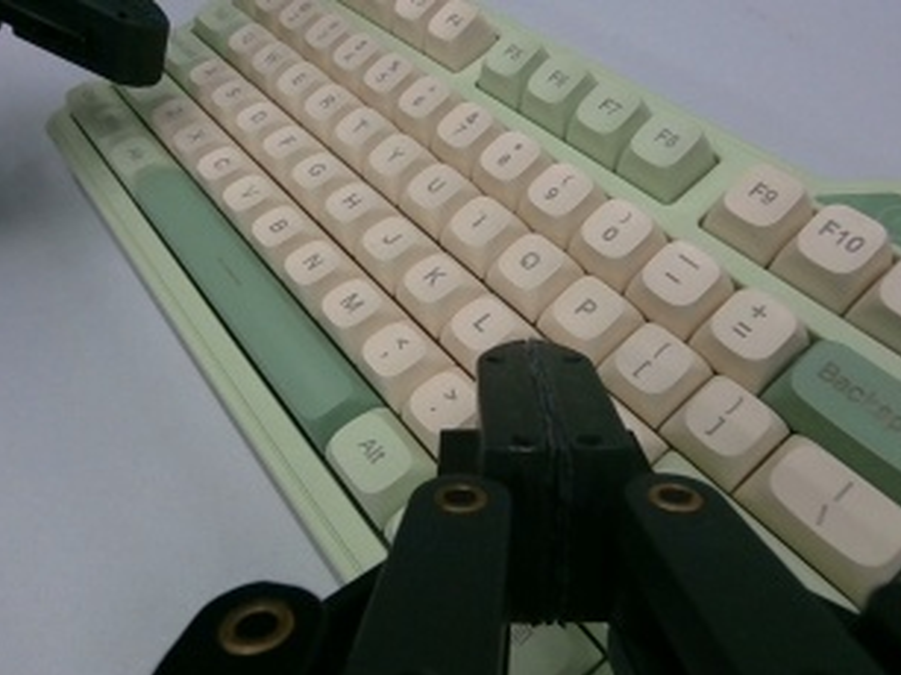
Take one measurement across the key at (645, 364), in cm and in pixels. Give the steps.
True size ≈ 1.6 cm
Opposite edges: (625, 343), (681, 400)
Apparent size = sqrt((681 - 625)^2 + (400 - 343)^2) = 80 px
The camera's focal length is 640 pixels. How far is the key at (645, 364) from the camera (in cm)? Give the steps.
Distance from the camera = focal length * true size / apparent size = 640 * 1.6 / 80 = 12.8 cm
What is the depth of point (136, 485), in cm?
17.4
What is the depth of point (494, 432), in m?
0.076
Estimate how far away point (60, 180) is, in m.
0.256
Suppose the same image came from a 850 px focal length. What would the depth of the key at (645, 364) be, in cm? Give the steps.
Distance from the camera = focal length * true size / apparent size = 850 * 1.6 / 80 = 17.0 cm
